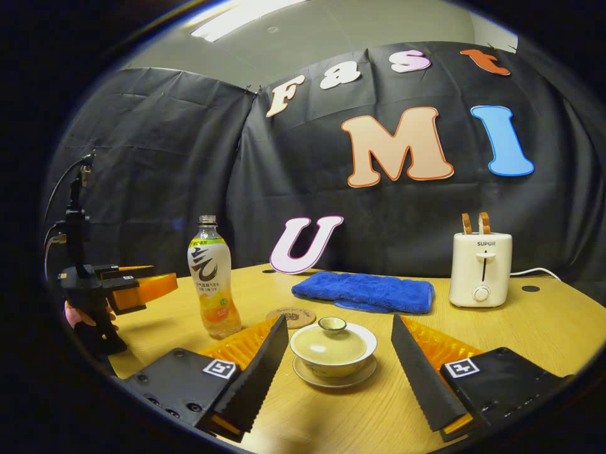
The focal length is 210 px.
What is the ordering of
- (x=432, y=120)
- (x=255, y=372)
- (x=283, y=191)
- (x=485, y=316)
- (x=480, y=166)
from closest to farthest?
(x=255, y=372) < (x=485, y=316) < (x=480, y=166) < (x=432, y=120) < (x=283, y=191)

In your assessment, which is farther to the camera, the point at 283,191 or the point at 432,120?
the point at 283,191

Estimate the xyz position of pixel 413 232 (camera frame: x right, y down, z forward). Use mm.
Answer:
(366, 19, 606)

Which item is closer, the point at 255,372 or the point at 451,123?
the point at 255,372

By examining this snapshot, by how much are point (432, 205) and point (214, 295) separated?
2.132ft

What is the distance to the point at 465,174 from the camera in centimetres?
46.8

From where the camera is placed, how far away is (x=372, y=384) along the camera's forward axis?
149 mm

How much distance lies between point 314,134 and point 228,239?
2.624ft

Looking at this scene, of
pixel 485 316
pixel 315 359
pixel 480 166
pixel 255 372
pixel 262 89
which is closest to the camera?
pixel 255 372

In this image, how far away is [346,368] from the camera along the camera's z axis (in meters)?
0.146

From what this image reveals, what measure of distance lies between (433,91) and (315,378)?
3.212 ft

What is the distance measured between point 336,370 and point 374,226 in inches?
24.43

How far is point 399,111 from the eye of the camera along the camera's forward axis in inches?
23.73

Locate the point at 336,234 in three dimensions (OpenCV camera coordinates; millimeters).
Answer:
(133, 36, 800)

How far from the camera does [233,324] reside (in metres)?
0.278

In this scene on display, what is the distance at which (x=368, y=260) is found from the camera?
72.1 cm

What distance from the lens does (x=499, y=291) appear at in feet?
0.757

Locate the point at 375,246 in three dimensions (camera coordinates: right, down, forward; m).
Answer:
(0.260, 0.082, 0.700)

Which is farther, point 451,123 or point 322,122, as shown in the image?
point 322,122

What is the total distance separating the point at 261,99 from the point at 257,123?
298mm

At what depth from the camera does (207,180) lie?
1.058 meters

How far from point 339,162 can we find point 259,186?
47.1cm

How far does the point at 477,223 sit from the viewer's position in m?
0.451
